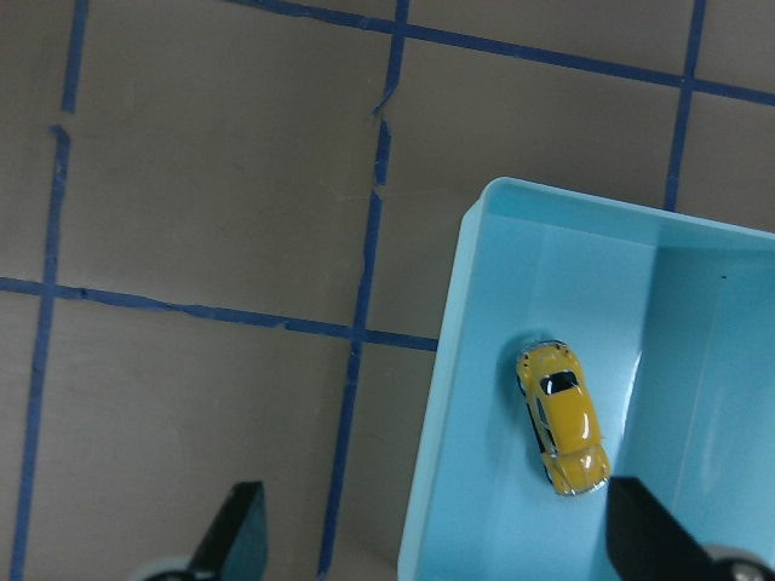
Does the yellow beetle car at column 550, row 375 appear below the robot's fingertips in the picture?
no
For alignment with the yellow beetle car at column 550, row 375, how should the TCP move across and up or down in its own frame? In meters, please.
0.108 meters right, then 0.030 meters down
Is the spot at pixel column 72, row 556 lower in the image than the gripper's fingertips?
yes
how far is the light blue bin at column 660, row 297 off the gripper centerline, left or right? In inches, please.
8.2 inches right
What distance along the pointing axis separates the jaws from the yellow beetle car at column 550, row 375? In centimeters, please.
26.0 centimeters
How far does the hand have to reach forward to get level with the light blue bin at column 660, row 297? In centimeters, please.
30.1 centimeters
